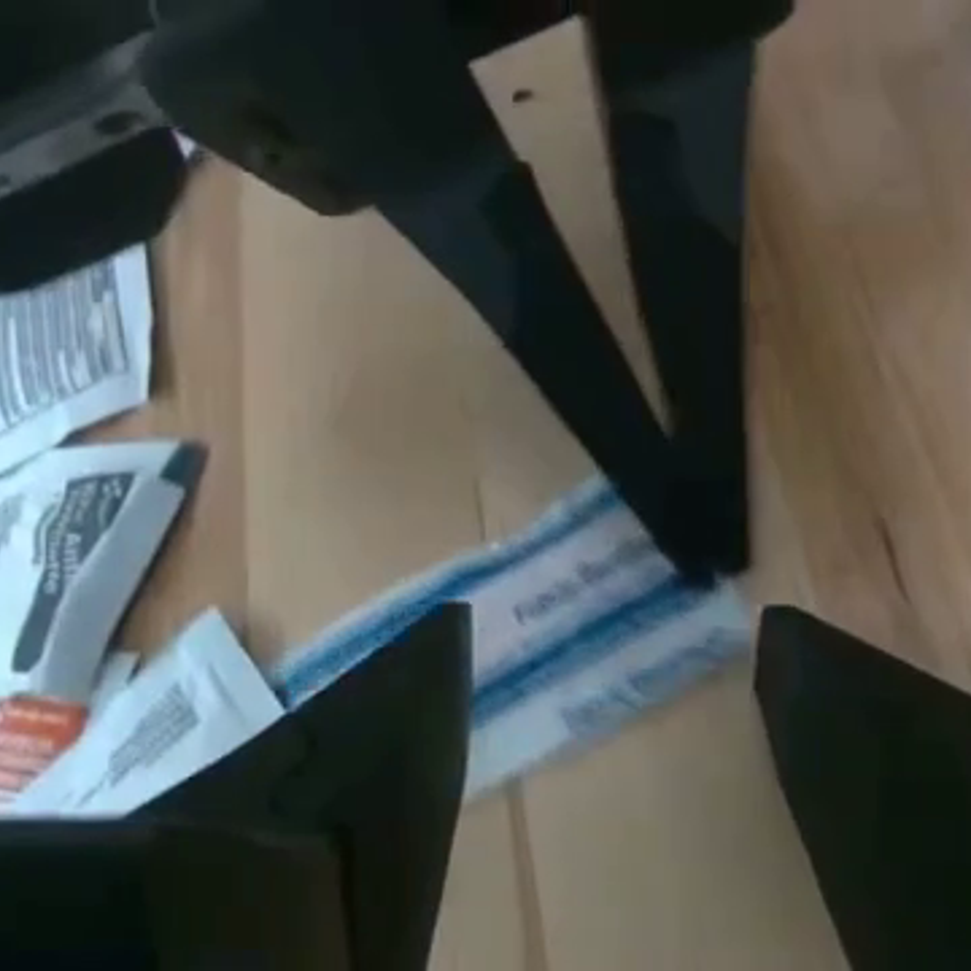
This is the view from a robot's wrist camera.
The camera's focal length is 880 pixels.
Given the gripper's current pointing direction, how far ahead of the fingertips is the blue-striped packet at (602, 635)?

1.0cm.

